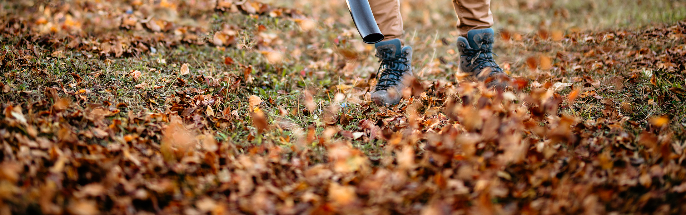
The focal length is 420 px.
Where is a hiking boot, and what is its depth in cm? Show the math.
Pixel: (392, 71)
Endpoints: (386, 104), (397, 38)
Apparent size = sqrt((397 - 386)^2 + (104 - 38)^2) = 67 px
Real size ≈ 22.0 cm
Distance = focal length * real size / apparent size = 420 * 22.0 / 67 = 137.9 cm
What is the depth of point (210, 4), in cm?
187.5
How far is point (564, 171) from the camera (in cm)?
87.7
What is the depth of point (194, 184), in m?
0.84
